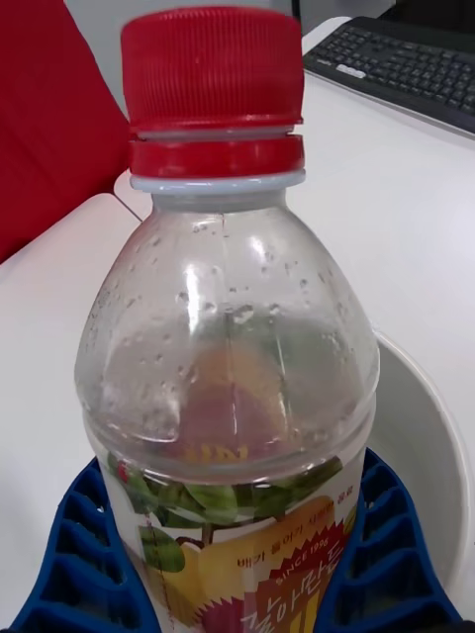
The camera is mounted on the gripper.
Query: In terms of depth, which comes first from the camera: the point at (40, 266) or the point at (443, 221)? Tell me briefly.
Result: Closer: the point at (443, 221)
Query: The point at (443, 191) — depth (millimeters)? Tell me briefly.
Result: Looks like 538 mm.
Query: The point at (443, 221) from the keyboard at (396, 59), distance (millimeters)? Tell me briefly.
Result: approx 352 mm
